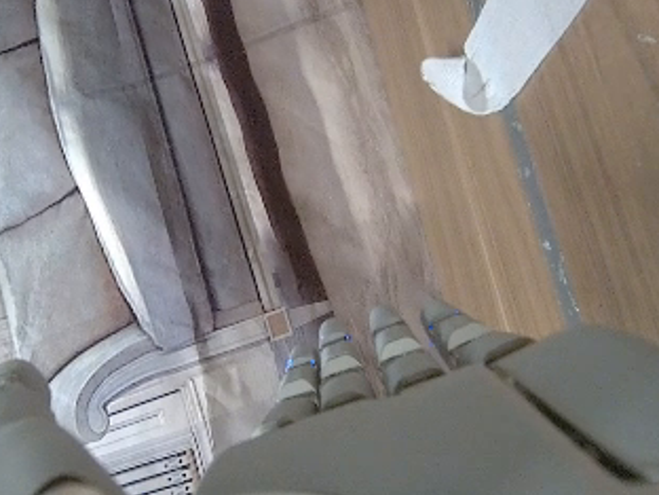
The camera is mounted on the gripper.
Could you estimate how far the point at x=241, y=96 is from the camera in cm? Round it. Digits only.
56
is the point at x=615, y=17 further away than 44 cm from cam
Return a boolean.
False
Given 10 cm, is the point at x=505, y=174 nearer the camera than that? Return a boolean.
False
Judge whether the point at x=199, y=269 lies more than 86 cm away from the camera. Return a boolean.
False
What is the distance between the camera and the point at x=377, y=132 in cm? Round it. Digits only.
56
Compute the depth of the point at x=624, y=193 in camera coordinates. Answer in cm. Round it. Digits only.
20
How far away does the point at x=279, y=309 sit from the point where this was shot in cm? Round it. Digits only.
50
